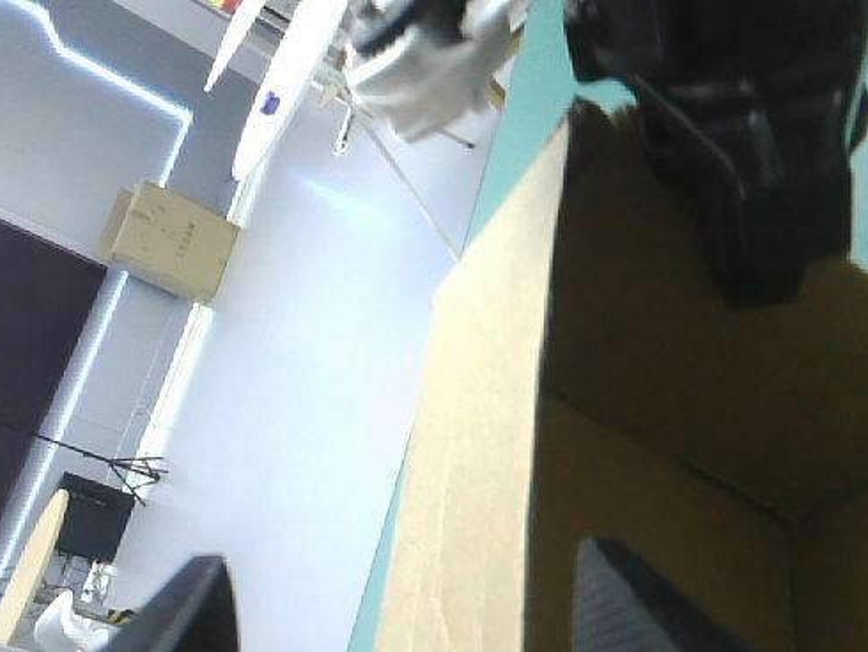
> Does the width of the box located at (170, 240) exceed 2 meters? Yes or no?
No.
> Tell me the distance from the viewpoint to the box located at (170, 240). (in m) Tell me briefly.
Looking through the camera, the box located at (170, 240) is about 6.25 meters away.
